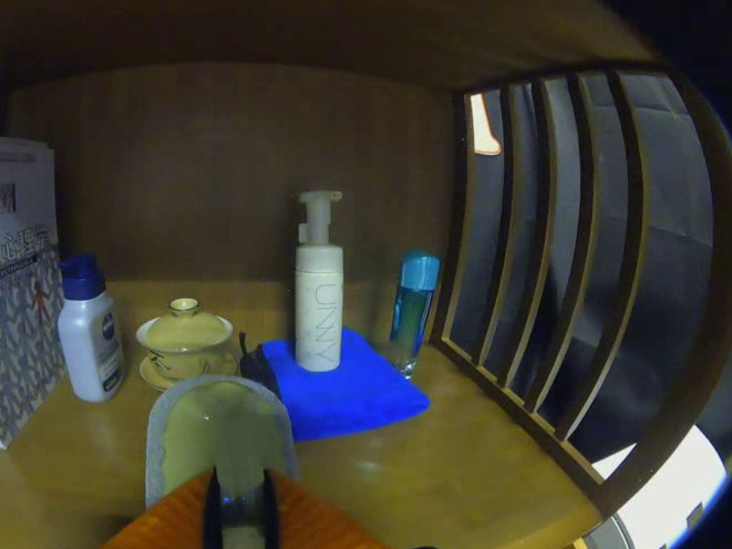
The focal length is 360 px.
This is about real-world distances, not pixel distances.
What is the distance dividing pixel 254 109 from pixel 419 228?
236 mm

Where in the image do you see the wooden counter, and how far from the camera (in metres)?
(53, 473), 0.131 metres

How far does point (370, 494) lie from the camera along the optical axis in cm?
19.5

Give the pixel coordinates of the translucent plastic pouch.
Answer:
[219, 439]

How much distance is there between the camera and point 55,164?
0.856ft

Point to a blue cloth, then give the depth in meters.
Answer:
(347, 395), 0.277 meters

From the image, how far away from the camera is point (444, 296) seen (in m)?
0.454

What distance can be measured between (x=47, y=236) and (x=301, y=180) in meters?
0.257

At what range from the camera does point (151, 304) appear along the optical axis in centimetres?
33.6

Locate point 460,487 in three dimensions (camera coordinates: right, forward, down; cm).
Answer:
(8.2, 21.0, 16.1)

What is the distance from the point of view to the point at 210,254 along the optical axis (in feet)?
1.147

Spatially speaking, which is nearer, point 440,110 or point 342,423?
point 342,423

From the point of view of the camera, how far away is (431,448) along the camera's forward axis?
0.252 metres

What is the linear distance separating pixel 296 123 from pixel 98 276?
26.0cm

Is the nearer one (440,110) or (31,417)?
(31,417)

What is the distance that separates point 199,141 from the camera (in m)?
0.317

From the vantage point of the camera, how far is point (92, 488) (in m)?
0.135

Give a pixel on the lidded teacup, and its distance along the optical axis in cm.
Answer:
[185,342], 24.5 cm

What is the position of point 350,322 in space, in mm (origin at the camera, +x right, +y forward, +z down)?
(-18, 430, 65)

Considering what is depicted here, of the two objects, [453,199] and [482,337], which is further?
[453,199]

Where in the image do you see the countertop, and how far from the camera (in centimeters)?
[463, 473], 22.6 centimeters

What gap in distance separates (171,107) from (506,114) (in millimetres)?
339
